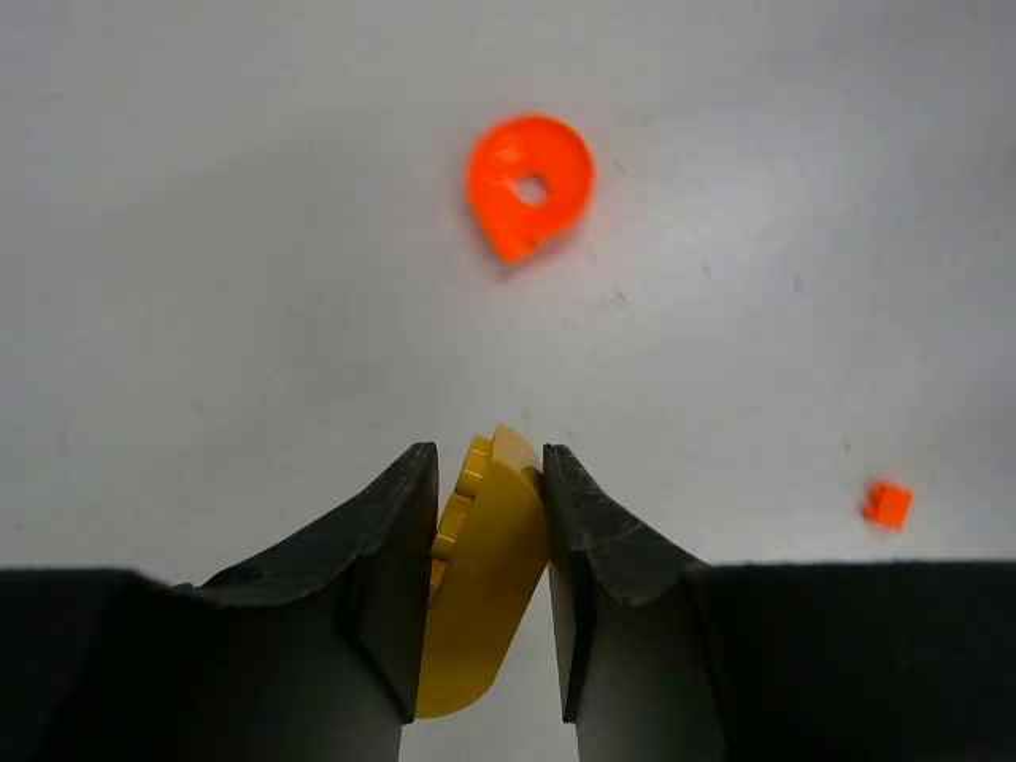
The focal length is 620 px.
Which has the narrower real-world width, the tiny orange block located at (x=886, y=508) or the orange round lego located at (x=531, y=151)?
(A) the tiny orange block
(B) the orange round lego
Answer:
(A) the tiny orange block
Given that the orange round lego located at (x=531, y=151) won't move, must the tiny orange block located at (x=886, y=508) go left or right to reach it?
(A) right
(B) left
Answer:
(B) left
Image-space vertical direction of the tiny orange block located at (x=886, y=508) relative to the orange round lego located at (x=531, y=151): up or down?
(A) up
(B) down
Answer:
(B) down
